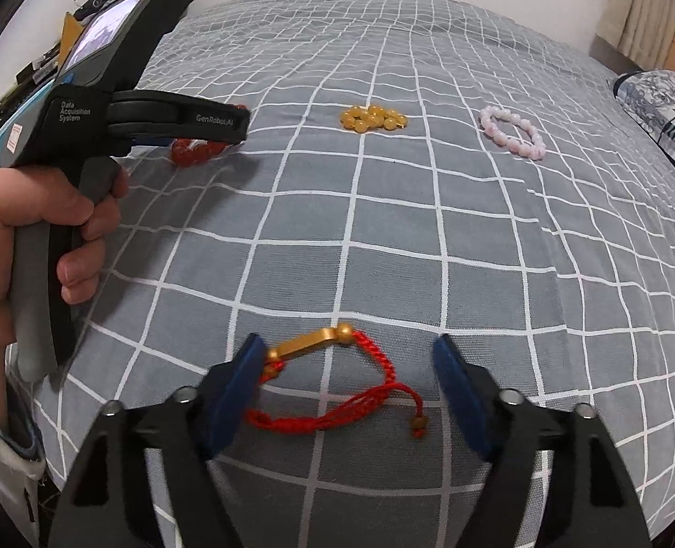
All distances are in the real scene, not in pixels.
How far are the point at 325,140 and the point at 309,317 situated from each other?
0.131 m

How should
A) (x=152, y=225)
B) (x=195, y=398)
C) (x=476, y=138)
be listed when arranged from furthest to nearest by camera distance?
(x=476, y=138), (x=152, y=225), (x=195, y=398)

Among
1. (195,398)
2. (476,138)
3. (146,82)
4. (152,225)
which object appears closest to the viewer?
(195,398)

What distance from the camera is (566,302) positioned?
0.121 metres

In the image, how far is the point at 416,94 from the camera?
0.762 ft

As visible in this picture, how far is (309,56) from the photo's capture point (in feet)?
1.057

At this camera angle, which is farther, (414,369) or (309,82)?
(309,82)

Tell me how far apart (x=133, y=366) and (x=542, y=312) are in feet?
0.684

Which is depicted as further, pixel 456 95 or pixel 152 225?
pixel 456 95

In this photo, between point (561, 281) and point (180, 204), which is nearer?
point (561, 281)

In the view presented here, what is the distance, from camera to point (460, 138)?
192 mm

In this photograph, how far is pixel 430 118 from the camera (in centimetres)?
20.4

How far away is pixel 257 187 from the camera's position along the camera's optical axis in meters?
0.166

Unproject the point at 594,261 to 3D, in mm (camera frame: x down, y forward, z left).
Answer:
(-8, 133, -176)

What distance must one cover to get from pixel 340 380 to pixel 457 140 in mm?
193

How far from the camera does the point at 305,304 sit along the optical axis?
124 mm

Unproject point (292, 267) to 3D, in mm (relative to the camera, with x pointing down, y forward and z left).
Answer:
(-3, 135, 22)

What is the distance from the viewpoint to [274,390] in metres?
0.104

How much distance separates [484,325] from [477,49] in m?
0.660

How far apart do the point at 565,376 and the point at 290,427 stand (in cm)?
12.9

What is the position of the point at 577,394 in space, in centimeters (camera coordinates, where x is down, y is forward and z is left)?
(6.1, 9.3, -11.8)

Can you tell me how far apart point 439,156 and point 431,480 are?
7.54 inches

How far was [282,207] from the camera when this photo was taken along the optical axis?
6.15 inches
